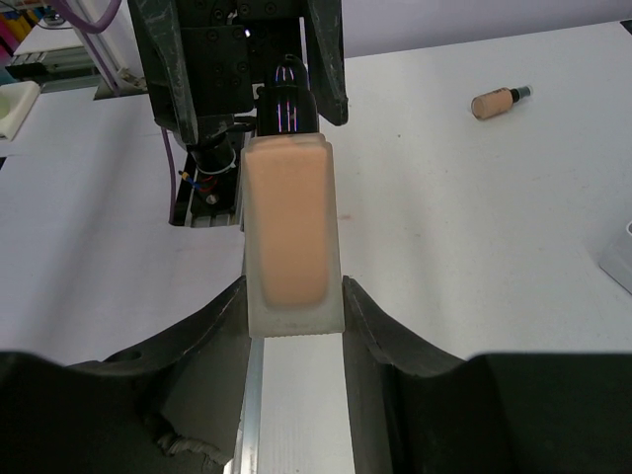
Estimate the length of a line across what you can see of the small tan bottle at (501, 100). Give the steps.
True size ≈ 10.5 cm
Edges: (472, 111), (532, 90)
Size in pixels = √((532 - 472)² + (111 - 90)²) = 64 px
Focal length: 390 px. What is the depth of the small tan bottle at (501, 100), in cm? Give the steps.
Distance from the camera = focal length · true size / size in pixels = 390 · 10.5 / 64 = 64.0 cm
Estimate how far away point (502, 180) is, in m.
0.552
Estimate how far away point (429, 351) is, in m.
0.079
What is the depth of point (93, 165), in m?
0.698
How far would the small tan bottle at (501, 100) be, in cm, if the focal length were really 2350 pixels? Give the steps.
Distance from the camera = focal length · true size / size in pixels = 2350 · 10.5 / 64 = 385.5 cm
